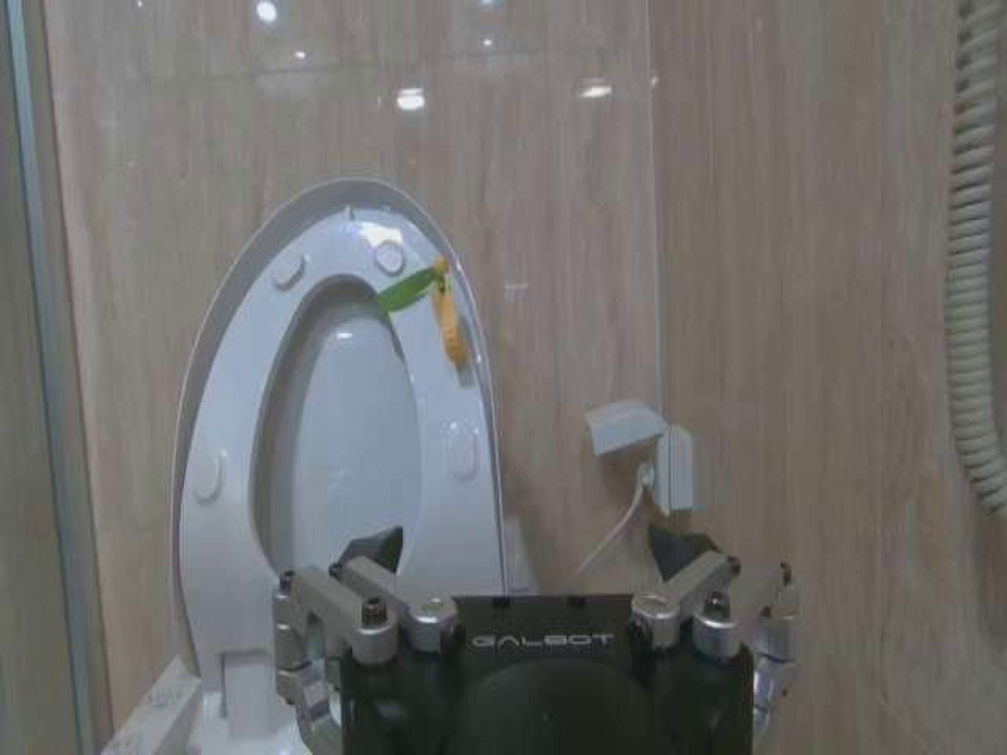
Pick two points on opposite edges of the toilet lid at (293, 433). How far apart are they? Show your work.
Real size ≈ 37.2 cm
Edge pixels: (177, 443), (494, 417)
Size in the image = √((494 - 177)² + (443 - 417)²) = 318 px
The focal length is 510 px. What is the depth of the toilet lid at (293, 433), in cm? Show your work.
Depth = focal length × real size / size in the image = 510 × 37.2 / 318 = 59.7 cm
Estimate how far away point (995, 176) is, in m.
0.28
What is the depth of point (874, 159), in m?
0.40
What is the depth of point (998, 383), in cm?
28.5
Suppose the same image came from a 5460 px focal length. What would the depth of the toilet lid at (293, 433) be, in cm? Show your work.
Depth = focal length × real size / size in the image = 5460 × 37.2 / 318 = 638.7 cm
